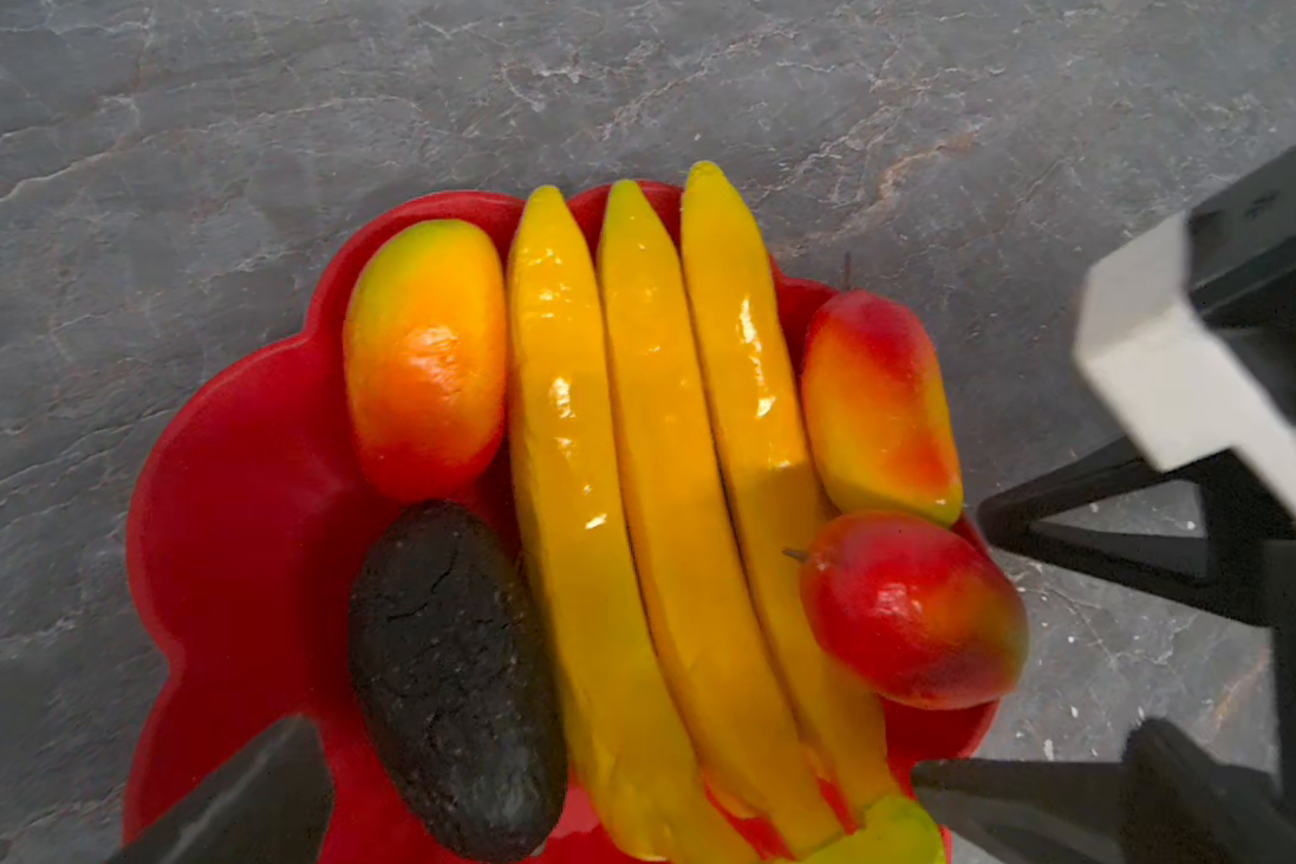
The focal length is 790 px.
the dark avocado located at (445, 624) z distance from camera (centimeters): 21
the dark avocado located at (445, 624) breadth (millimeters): 51
